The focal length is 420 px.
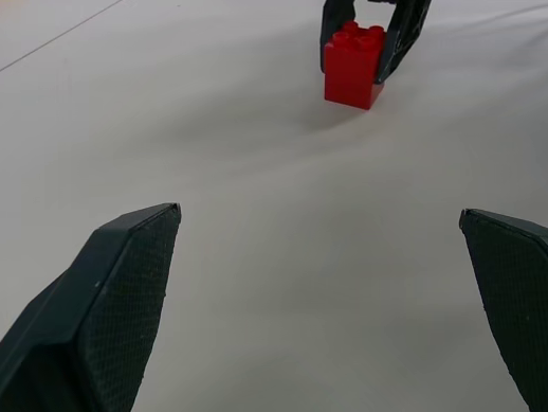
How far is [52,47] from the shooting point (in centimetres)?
38.0

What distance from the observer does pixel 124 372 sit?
71mm

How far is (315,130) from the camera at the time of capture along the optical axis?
10.57 inches

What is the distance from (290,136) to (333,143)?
2.9 centimetres

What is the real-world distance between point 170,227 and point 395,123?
204 millimetres

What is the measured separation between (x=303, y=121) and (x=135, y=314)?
220 mm

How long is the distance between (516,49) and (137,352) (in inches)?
14.30

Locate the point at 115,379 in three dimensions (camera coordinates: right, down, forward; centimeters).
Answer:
(-2.5, 2.8, 6.8)

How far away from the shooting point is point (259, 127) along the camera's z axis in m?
0.28

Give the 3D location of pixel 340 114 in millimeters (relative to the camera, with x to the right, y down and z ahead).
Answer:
(44, -61, 277)

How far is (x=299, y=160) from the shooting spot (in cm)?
25.0

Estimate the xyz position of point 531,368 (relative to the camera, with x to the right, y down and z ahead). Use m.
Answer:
(0.046, 0.029, 0.072)

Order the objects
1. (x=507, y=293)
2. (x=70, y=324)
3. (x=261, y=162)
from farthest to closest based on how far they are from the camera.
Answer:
(x=261, y=162) → (x=507, y=293) → (x=70, y=324)

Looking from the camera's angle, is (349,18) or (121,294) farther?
(349,18)

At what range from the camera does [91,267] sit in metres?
0.07

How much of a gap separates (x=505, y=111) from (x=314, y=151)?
132mm

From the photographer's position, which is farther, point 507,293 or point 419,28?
point 419,28

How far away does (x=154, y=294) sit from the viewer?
0.282 feet

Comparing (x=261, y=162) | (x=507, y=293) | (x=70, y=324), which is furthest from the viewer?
(x=261, y=162)

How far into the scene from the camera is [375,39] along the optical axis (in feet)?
0.83

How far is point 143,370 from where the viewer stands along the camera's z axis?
0.262 ft

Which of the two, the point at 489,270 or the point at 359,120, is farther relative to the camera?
the point at 359,120
